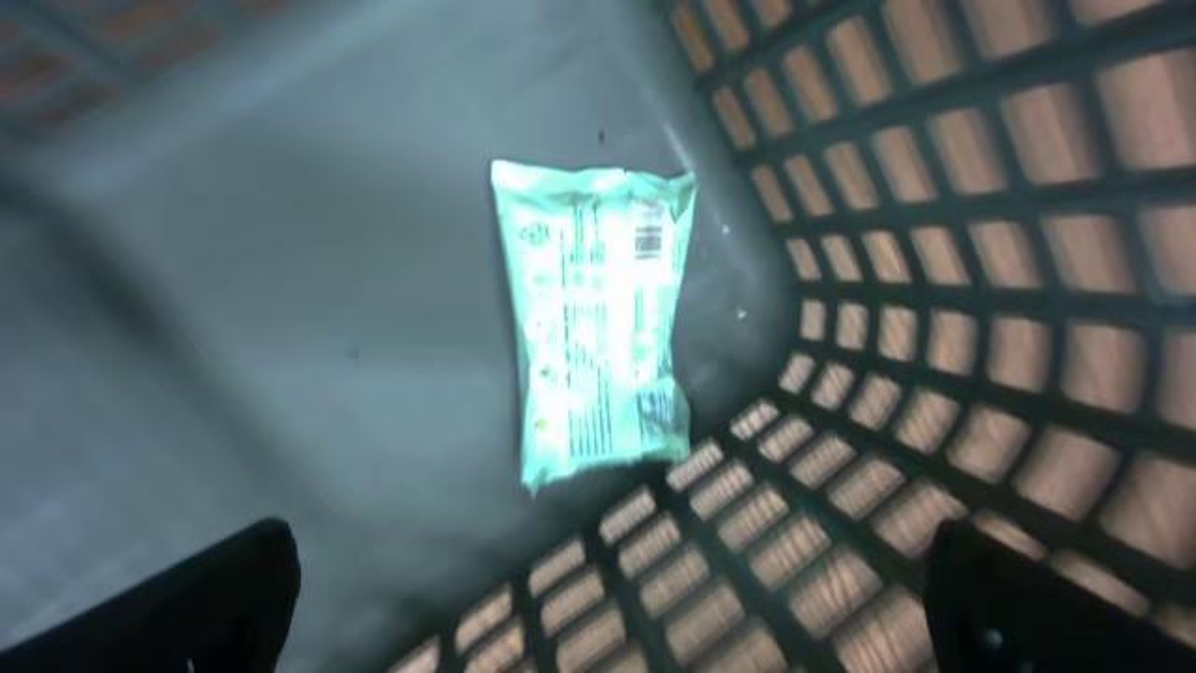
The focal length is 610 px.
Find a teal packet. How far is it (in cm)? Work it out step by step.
Location: (595, 225)
Edge pixels: (594, 169), (594, 466)
Size in the image = 466 - 169 = 297 px
True size ~ 12.4 cm
Depth = focal length * true size / size in the image = 610 * 12.4 / 297 = 25.5 cm
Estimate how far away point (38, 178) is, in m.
0.204
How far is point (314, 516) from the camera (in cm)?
25.0
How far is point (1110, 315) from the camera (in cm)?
15.8
